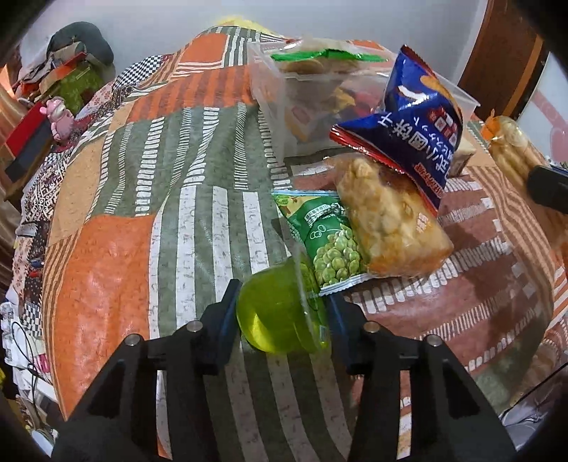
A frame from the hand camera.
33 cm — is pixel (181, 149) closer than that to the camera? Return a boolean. true
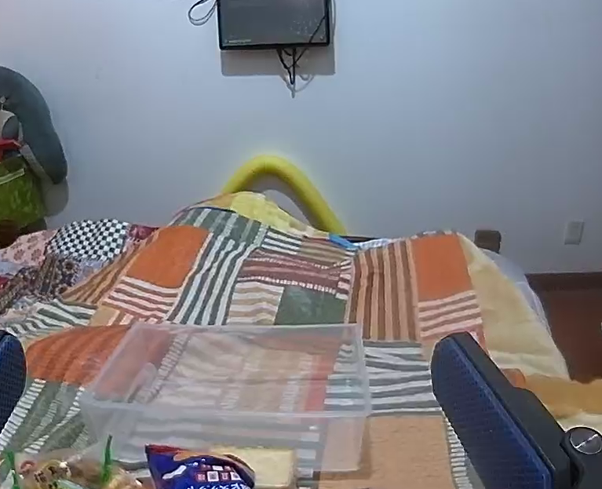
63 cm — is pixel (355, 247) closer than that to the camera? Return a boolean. false
